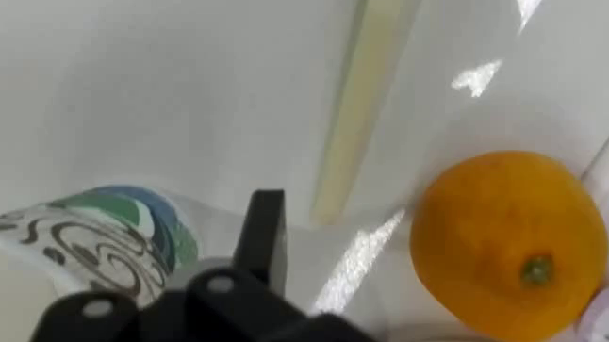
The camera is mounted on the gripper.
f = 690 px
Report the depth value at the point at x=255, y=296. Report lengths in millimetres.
115
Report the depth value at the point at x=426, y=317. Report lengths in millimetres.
277
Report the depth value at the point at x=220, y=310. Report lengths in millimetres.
110
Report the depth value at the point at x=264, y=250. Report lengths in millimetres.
130
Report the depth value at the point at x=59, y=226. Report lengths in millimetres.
189
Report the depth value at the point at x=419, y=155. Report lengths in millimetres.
265
